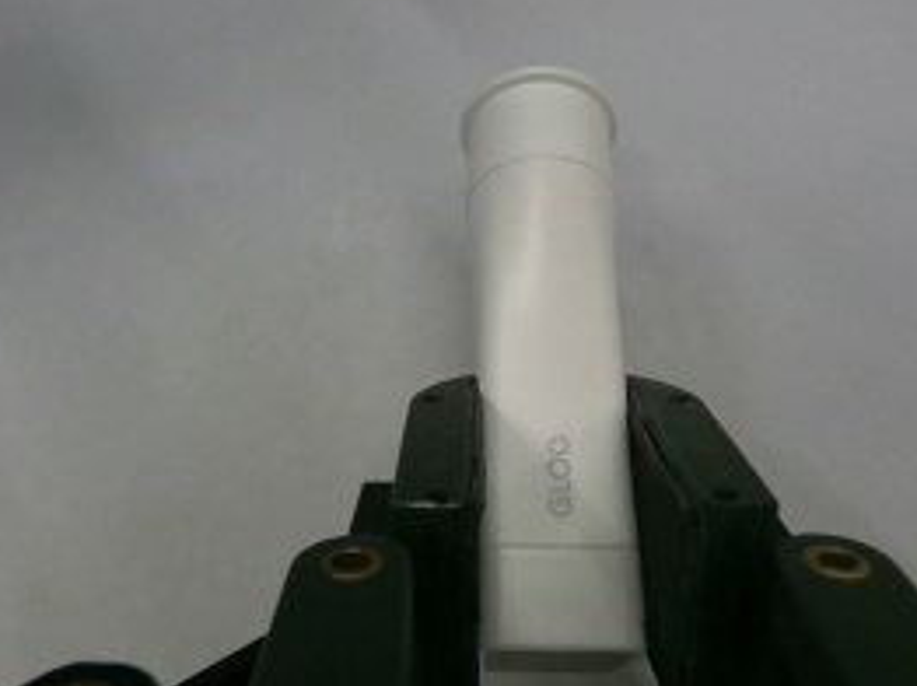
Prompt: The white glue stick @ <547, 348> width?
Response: 1.6 cm

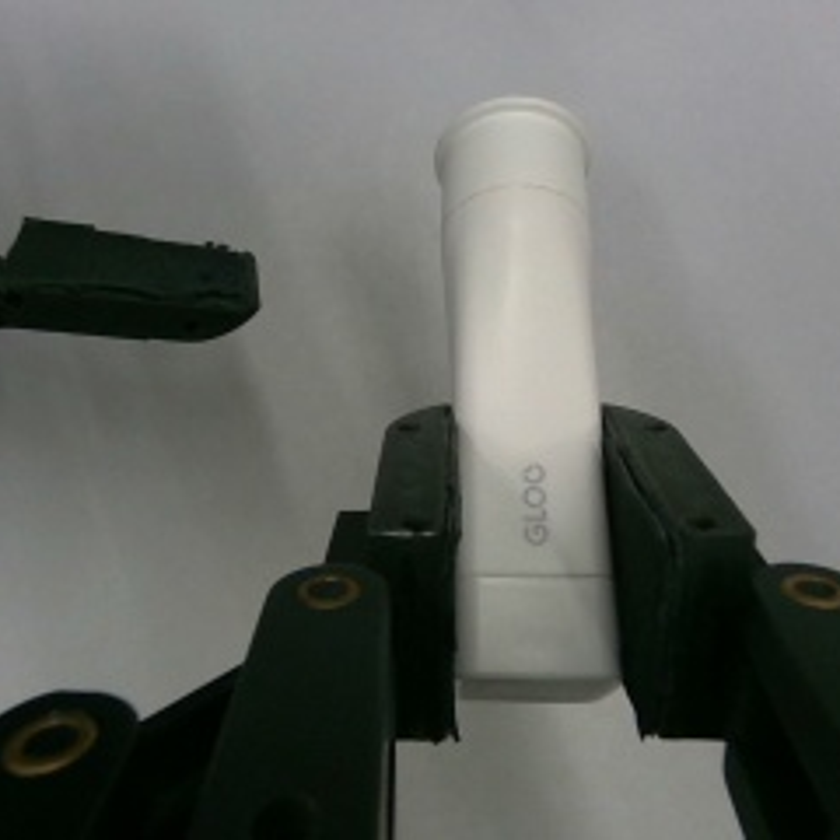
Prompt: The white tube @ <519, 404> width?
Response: 1.6 cm

